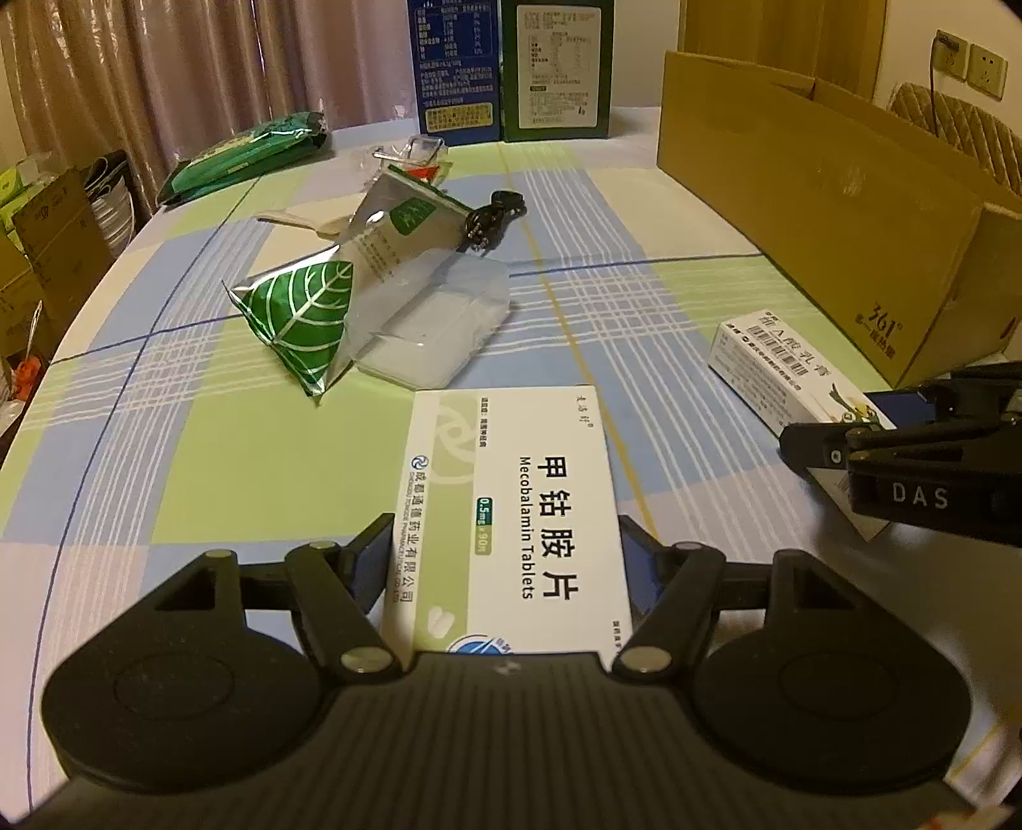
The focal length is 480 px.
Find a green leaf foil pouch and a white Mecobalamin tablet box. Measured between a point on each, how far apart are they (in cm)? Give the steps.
Green leaf foil pouch: at (301, 320), depth ~ 22.3 cm
White Mecobalamin tablet box: at (511, 486), depth ~ 15.0 cm
Offset in the image plane ~ 12.6 cm
Depth offset = 22.3 - 15.0 = 7.3 cm
Straight-line distance = sqrt(offset in the image plane**2 + depth offset**2) = sqrt(12.6**2 + 7.3**2) = 14.6 cm
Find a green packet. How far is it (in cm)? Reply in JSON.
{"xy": [250, 154], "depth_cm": 44.5}
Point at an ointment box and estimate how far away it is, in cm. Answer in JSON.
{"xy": [773, 364], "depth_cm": 19.6}
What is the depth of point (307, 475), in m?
0.197
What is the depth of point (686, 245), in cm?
32.4
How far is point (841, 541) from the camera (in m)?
0.161
